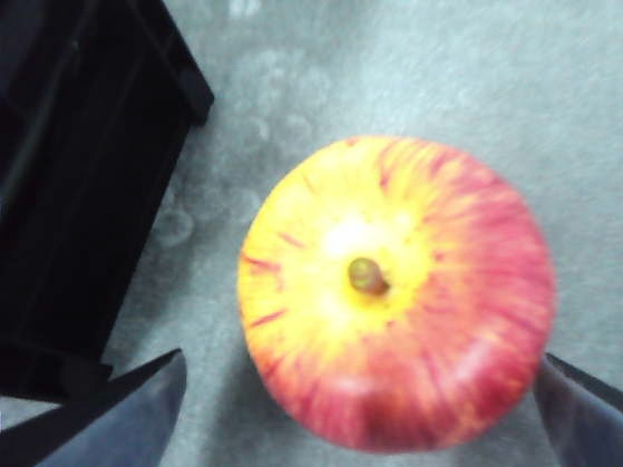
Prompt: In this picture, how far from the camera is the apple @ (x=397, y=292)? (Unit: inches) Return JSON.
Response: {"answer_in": 3.9}

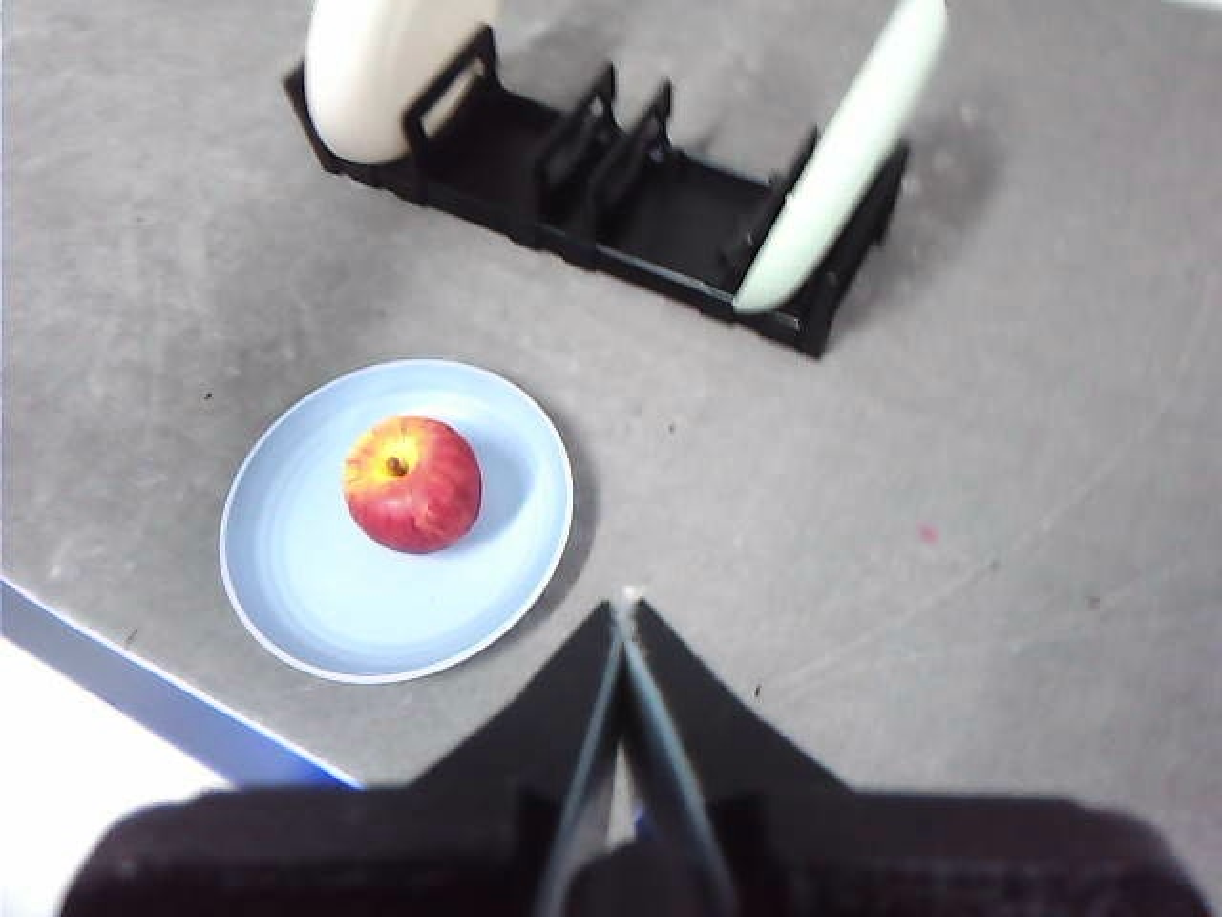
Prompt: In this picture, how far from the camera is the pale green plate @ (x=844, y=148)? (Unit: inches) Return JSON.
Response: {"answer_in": 15.2}

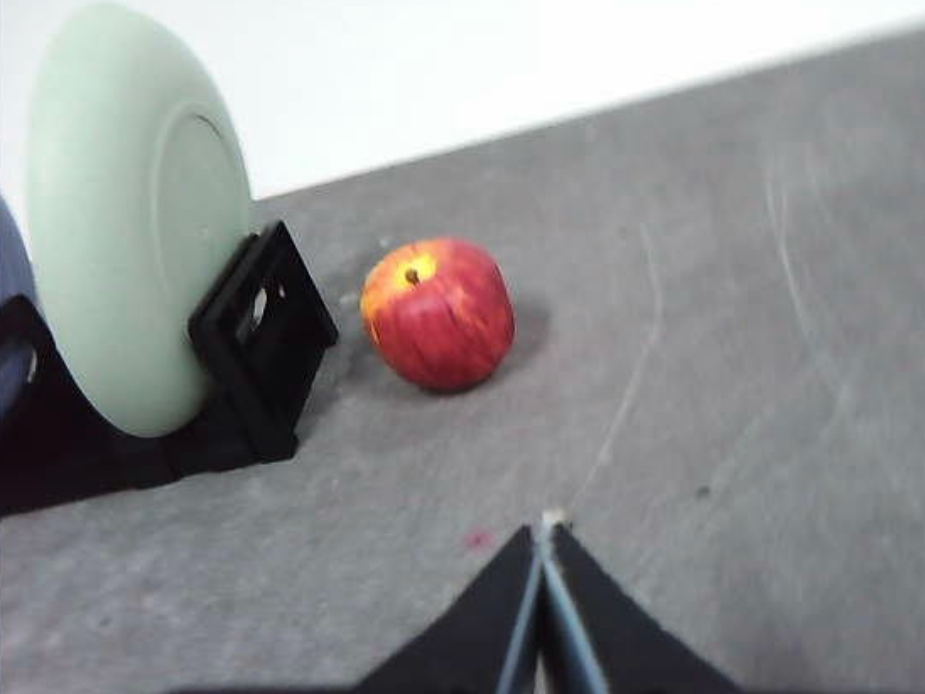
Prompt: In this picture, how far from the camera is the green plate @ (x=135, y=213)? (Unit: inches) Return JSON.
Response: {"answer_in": 11.9}

